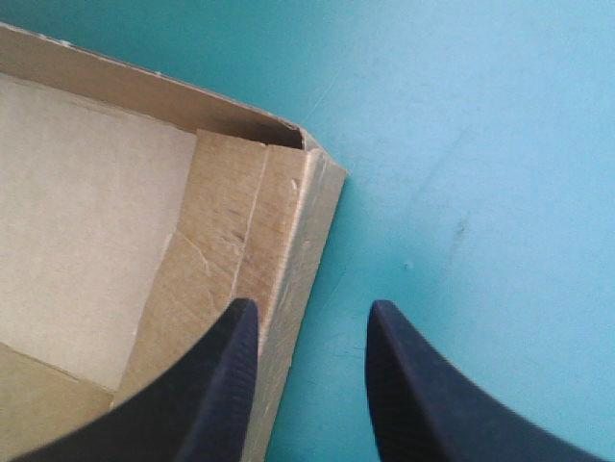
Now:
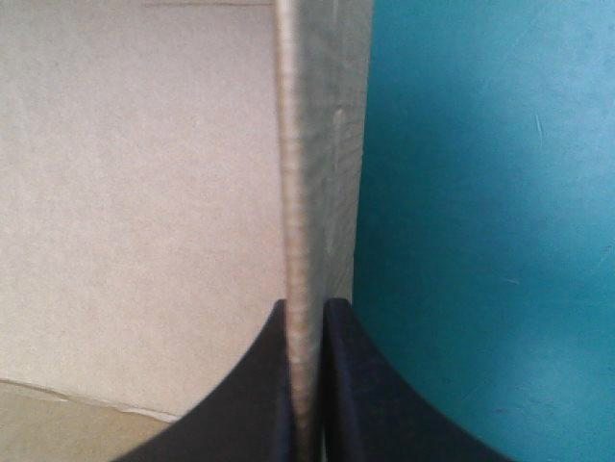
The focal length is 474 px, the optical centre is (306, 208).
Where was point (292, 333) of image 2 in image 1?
moved
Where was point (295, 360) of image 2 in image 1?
moved
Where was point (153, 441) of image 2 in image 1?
on the gripper
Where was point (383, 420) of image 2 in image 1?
on the gripper
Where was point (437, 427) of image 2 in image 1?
on the gripper
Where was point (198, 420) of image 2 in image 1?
on the gripper
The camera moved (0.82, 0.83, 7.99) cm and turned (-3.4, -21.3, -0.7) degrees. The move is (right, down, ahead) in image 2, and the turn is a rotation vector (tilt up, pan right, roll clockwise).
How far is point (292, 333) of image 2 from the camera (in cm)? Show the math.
Same point in image 1: it moved, so can't triangulate
Depth ≈ 9.4 cm
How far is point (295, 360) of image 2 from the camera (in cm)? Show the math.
Same point in image 1: it moved, so can't triangulate
Depth ≈ 8.8 cm
